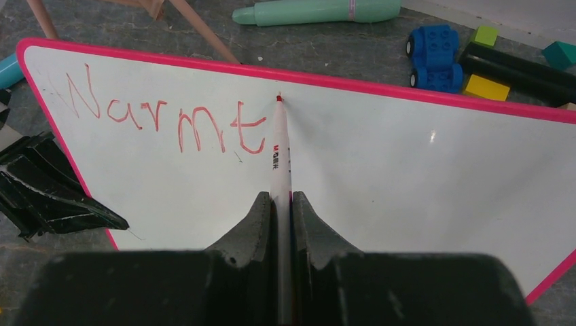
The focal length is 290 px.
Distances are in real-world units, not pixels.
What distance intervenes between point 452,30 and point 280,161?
402 mm

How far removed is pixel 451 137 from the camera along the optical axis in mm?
173

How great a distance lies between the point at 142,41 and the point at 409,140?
1.493ft

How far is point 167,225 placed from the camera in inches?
12.15

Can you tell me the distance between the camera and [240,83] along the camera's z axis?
0.620ft

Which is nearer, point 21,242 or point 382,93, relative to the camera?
point 382,93

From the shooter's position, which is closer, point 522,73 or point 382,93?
point 382,93

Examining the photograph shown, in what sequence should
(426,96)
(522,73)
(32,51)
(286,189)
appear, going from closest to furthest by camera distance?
(286,189)
(426,96)
(32,51)
(522,73)

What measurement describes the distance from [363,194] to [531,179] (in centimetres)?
10.1

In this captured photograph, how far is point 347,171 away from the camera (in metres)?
0.205

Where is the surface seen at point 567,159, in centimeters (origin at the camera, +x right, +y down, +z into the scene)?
(15.9, -0.3, 16.5)

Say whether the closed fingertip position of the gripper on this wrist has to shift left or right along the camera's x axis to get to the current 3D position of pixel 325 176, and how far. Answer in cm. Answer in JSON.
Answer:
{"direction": "right", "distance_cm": 2.9}

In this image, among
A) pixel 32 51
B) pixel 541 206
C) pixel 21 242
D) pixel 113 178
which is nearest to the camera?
pixel 541 206

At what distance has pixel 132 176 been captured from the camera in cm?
27.6

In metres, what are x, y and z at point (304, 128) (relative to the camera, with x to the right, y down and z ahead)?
(0.012, -0.024, 0.195)

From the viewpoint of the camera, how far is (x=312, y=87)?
0.177m

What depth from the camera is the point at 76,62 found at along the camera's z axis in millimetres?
215

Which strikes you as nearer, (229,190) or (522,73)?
(229,190)

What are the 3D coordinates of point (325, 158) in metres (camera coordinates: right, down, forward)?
(0.027, -0.004, 0.205)

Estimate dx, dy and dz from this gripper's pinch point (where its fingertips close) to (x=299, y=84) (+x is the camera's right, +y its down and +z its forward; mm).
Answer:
(9, -66, 29)

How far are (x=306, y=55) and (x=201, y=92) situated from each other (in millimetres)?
268

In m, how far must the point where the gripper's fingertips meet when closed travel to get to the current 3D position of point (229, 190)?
0.111

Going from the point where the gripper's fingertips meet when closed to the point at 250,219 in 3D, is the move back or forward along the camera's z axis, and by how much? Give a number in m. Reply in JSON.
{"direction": "back", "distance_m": 0.047}

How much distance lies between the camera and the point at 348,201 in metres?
0.221

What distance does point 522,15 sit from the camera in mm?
390

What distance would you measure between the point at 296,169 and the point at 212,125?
69mm

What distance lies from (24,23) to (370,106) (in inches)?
24.55
